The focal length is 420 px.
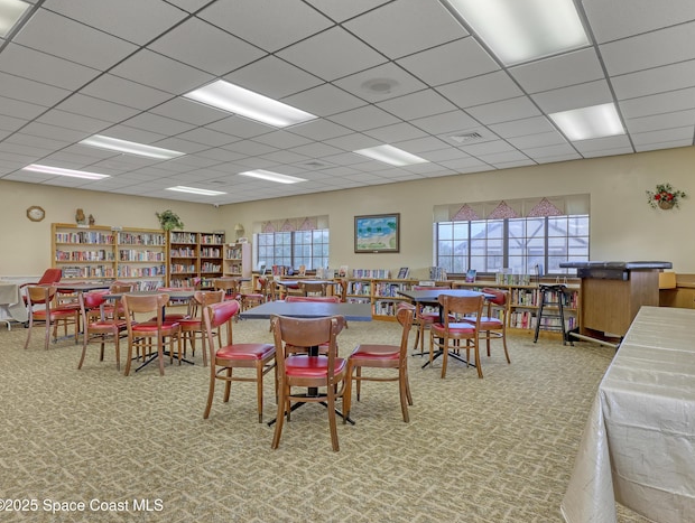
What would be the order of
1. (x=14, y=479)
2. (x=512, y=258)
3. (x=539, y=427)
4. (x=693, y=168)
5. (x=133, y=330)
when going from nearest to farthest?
1. (x=14, y=479)
2. (x=539, y=427)
3. (x=133, y=330)
4. (x=693, y=168)
5. (x=512, y=258)

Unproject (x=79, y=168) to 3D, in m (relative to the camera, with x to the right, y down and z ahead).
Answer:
(-4.74, -1.64, 7.49)

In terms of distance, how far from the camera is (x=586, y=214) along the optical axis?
696 cm

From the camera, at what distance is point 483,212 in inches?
313

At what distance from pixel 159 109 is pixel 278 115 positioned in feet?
4.17

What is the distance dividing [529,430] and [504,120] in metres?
3.48

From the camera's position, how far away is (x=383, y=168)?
757cm

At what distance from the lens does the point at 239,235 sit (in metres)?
12.0

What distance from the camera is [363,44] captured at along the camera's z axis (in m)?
3.20

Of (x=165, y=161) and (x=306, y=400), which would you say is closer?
(x=306, y=400)

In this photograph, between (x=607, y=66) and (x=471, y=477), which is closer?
(x=471, y=477)

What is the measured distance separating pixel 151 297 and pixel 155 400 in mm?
1100

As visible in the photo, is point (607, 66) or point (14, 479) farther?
point (607, 66)

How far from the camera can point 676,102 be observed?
14.3 feet

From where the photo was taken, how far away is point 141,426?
323 cm

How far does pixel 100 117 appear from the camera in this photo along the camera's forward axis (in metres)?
4.80

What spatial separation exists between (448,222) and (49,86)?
666 centimetres

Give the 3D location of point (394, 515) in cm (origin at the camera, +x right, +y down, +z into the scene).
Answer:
(23, 126, 210)

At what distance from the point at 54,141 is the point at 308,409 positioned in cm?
517

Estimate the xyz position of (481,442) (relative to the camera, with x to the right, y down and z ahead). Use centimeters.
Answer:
(93, 126, 294)

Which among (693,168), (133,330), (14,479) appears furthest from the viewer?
(693,168)

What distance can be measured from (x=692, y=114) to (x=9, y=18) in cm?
646

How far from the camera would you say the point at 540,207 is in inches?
289
